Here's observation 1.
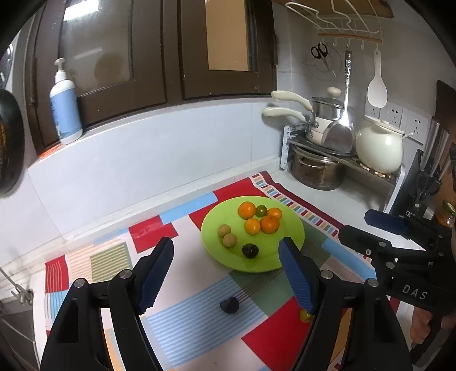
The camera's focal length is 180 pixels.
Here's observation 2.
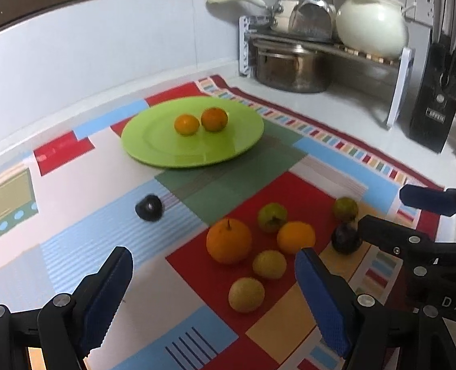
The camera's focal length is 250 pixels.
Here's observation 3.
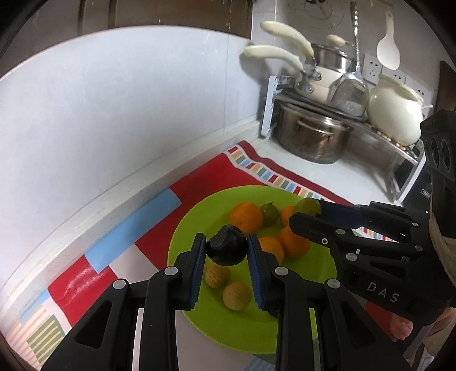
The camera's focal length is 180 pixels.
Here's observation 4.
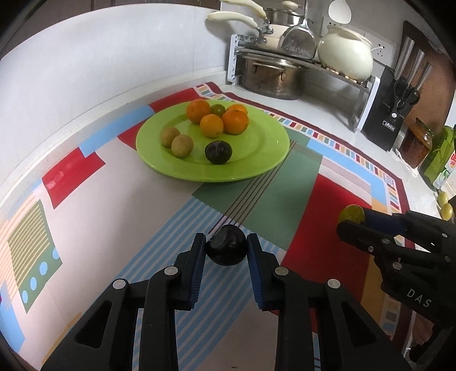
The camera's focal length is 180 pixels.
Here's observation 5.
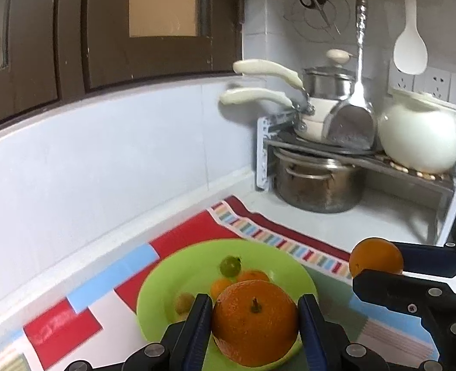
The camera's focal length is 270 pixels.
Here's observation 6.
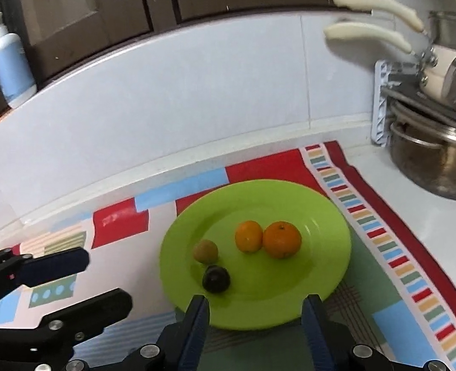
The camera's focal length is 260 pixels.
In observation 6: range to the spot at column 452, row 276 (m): 0.198
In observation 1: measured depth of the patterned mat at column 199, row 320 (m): 0.221
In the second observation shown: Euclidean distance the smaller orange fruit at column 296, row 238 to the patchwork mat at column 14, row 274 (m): 0.298
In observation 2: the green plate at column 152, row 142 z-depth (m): 0.360
